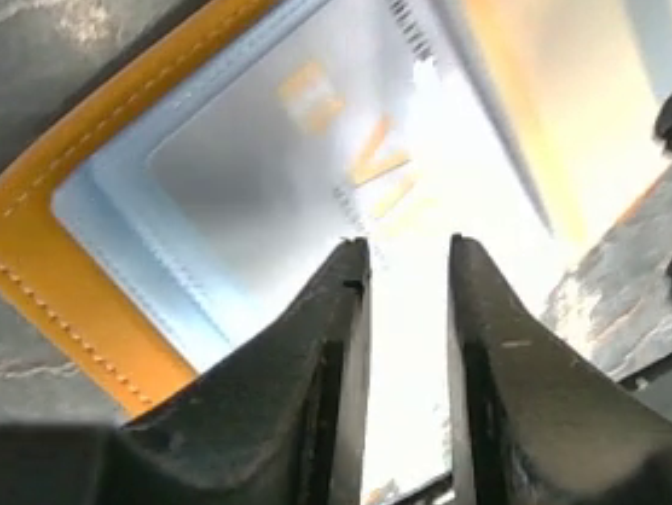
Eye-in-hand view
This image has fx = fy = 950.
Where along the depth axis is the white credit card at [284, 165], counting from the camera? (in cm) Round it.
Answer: 16
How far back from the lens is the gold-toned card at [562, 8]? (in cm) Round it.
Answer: 18
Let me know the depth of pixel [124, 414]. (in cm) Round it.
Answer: 17
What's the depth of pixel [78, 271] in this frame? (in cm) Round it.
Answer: 14
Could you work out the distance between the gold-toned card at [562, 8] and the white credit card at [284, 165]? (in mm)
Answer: 64
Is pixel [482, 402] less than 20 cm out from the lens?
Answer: yes
